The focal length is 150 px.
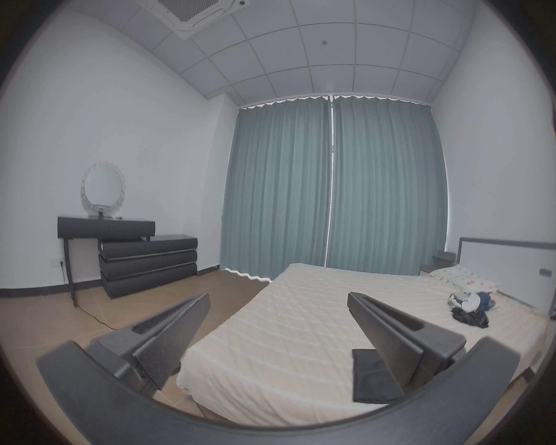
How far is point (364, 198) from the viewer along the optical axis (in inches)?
67.89

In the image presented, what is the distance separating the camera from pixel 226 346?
0.400 metres

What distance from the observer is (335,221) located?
1.841 meters

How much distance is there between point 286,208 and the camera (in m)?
2.051

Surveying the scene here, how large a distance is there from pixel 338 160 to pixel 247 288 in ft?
6.777

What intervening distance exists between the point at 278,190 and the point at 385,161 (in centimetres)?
152.7

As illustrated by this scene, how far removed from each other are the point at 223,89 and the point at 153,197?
1.975 metres

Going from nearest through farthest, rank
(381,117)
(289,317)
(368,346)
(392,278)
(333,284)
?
(368,346), (289,317), (333,284), (392,278), (381,117)

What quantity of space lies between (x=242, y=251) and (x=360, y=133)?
244.6 cm

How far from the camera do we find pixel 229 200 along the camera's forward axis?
7.687 feet

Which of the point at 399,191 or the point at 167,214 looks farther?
the point at 167,214

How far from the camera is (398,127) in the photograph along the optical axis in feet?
5.060

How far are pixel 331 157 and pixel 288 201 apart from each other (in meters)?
0.837

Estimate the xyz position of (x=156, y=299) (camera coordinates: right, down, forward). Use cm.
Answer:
(-118.6, 76.1, 111.9)

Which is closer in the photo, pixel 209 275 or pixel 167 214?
pixel 167 214

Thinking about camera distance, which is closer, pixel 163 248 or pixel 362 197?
pixel 163 248

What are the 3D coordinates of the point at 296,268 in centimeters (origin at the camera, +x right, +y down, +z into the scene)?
(19.3, 46.6, 147.6)

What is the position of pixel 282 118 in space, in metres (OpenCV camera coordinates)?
(0.083, -1.661, 2.095)

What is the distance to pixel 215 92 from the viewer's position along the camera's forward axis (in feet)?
6.208

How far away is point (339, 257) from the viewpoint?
5.916ft

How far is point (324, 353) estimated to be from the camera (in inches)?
15.92

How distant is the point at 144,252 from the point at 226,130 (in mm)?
2131

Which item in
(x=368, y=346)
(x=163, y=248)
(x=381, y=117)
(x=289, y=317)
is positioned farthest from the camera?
(x=381, y=117)
